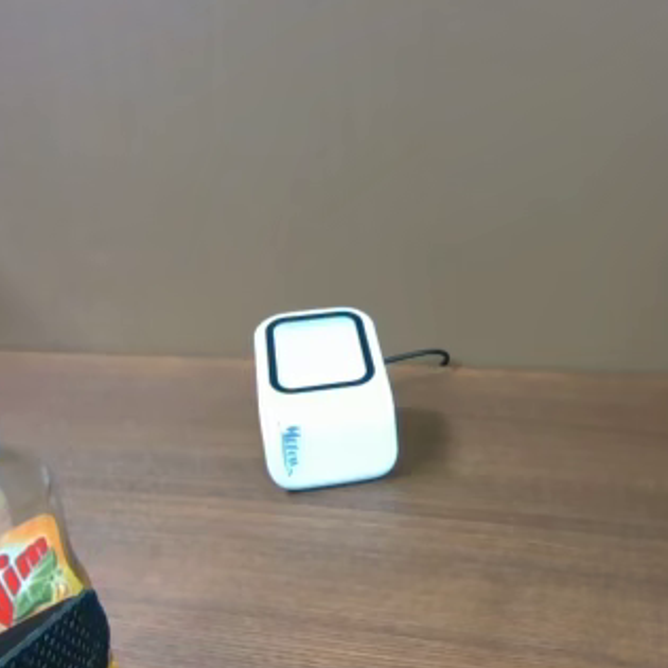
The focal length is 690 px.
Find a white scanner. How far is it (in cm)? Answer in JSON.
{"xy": [325, 395], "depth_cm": 46.8}
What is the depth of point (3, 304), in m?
0.718
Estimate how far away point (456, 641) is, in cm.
34.9
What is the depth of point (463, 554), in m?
0.412
